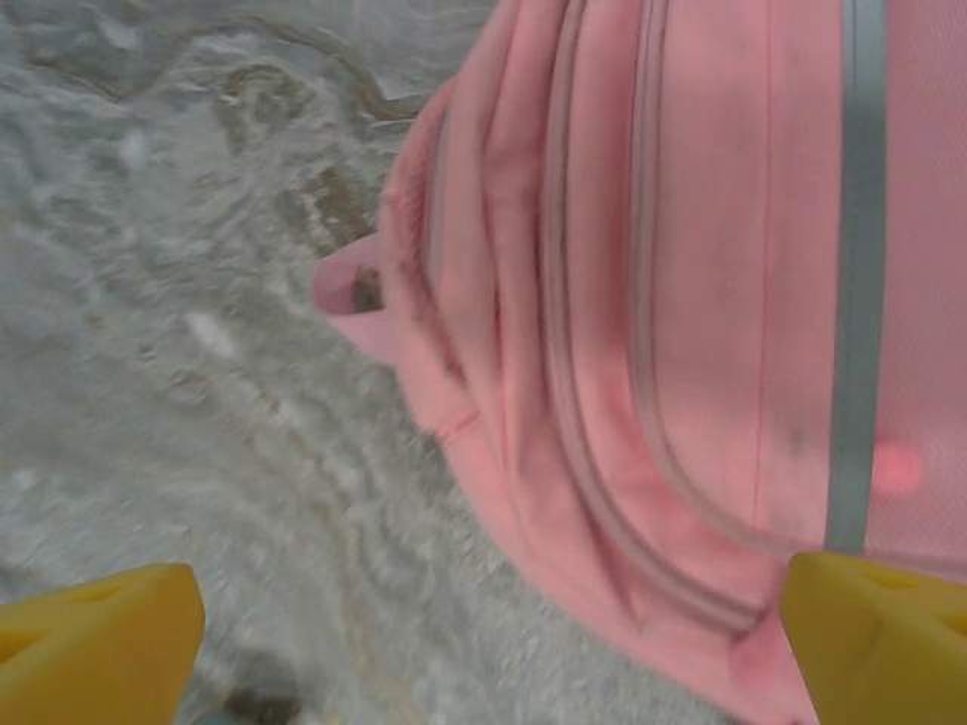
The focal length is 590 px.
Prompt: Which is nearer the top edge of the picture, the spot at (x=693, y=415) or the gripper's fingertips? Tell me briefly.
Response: The spot at (x=693, y=415) is nearer the top of the picture than the gripper's fingertips.

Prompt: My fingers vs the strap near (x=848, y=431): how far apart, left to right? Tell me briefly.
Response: 9.2 centimeters right, more or less.

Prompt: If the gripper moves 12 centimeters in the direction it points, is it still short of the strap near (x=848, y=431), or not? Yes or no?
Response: no

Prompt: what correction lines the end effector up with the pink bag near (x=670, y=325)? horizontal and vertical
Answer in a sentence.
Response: Move 5.2 centimeters right and 1.0 centimeters up.

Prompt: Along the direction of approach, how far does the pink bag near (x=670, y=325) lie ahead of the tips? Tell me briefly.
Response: The pink bag near (x=670, y=325): 8.7 centimeters.

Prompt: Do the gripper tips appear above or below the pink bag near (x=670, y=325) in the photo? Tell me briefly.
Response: The gripper tips appear below the pink bag near (x=670, y=325) in the photo.

